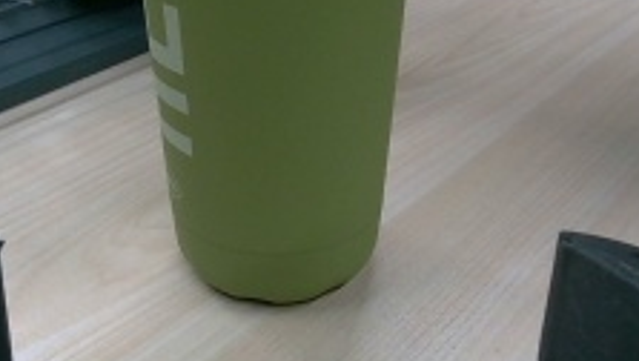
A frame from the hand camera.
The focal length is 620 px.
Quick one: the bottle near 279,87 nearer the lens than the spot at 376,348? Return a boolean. True
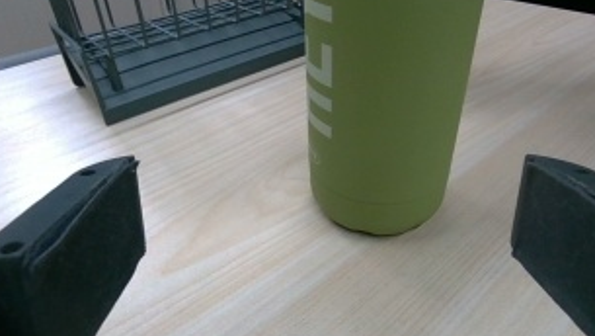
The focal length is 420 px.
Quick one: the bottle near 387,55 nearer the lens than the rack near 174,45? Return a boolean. True
